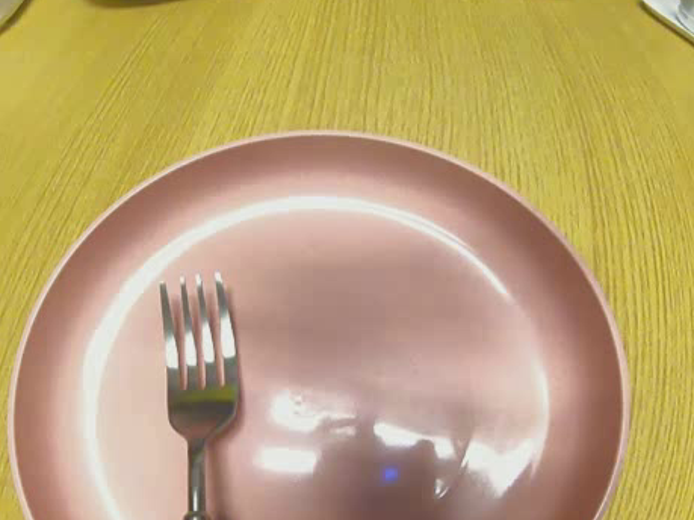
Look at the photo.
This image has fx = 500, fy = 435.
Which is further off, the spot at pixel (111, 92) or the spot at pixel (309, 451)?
spot at pixel (111, 92)
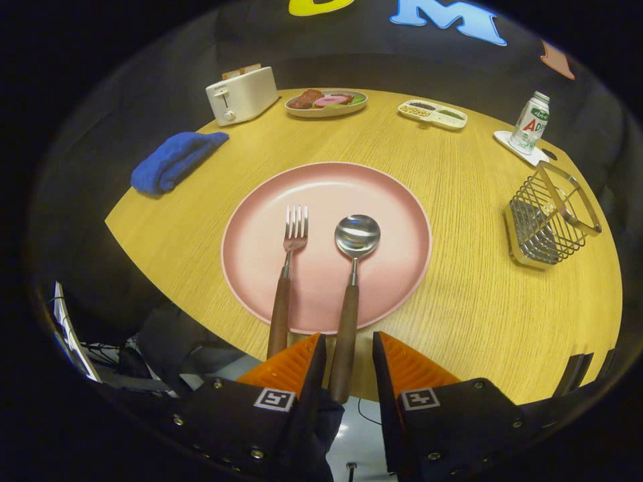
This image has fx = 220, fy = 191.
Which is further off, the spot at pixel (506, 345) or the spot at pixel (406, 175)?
spot at pixel (406, 175)
